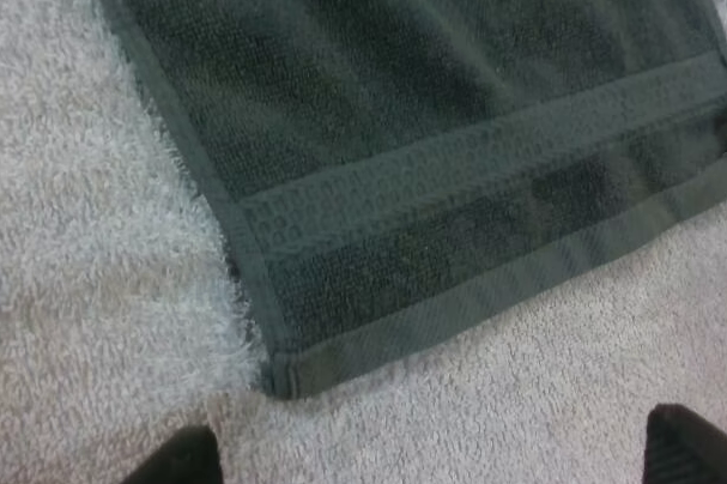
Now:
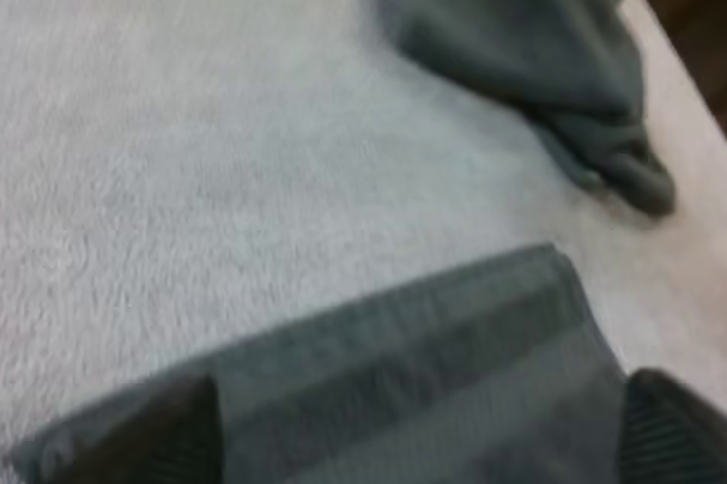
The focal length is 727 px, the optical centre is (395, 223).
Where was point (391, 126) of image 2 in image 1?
out of view
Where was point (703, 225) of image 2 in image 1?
out of view
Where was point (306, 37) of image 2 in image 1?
out of view
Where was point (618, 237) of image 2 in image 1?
out of view
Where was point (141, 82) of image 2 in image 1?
out of view
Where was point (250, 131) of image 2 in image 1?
out of view
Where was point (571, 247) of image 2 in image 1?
out of view
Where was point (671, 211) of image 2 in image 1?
out of view
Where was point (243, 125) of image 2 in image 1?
out of view
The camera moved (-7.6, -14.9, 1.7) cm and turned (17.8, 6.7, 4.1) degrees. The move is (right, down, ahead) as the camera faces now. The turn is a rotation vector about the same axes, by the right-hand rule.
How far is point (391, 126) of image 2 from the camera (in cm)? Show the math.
Same point in image 1: out of view, so can't triangulate
Depth by eye ≈ 35.1 cm
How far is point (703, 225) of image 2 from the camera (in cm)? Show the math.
Same point in image 1: out of view, so can't triangulate
Depth by eye ≈ 47.1 cm
